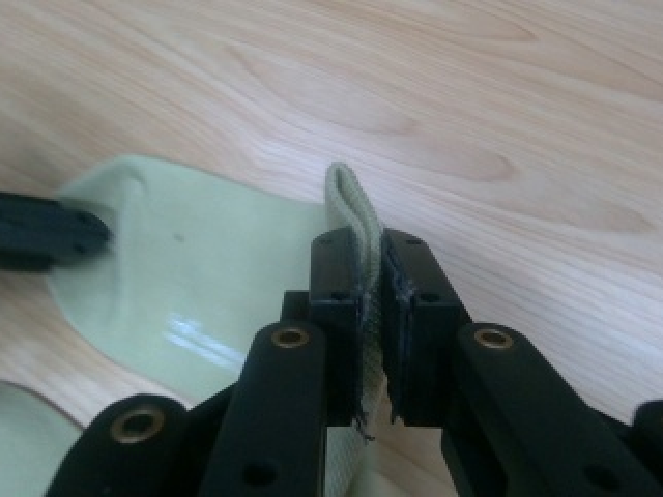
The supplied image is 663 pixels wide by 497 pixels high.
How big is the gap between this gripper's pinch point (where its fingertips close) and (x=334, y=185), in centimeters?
2.3

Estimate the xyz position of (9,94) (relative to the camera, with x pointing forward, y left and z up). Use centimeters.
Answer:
(22.1, 16.2, 7.8)

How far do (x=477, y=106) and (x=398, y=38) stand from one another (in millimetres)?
50

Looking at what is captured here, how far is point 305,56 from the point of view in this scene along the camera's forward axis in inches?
8.14

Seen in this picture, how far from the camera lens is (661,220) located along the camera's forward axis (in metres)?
0.164

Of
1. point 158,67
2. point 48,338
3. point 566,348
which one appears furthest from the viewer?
point 158,67

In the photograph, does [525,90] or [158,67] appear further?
[158,67]

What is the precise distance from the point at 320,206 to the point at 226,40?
0.102 meters

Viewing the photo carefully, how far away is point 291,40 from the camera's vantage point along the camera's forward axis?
0.211 meters

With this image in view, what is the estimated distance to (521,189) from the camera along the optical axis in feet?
0.570

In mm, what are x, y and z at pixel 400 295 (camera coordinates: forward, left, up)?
(84, -13, -9)

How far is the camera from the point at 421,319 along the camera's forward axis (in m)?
0.076

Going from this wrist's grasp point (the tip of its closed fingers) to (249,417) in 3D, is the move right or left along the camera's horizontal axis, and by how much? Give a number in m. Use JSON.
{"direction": "left", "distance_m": 0.016}

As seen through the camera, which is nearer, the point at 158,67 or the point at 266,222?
the point at 266,222

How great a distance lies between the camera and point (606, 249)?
163mm

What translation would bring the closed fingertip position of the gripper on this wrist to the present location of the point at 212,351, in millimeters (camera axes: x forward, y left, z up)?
(53, 50, -32)

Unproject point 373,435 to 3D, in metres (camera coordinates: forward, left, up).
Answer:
(0.150, -0.014, -0.062)

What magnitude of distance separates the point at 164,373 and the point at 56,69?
168 mm

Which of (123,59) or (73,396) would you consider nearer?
(73,396)

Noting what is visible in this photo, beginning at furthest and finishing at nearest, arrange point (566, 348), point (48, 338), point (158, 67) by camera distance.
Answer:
point (158, 67) > point (48, 338) > point (566, 348)

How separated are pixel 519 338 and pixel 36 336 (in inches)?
7.15

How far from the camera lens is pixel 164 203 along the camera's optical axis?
0.619 ft

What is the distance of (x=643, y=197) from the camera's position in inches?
6.59

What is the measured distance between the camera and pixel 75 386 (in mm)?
167

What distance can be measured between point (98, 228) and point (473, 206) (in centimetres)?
14.8

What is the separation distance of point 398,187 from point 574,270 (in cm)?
7.0

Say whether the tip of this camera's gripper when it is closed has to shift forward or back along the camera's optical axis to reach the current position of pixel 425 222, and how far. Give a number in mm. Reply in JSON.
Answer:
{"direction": "forward", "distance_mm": 61}
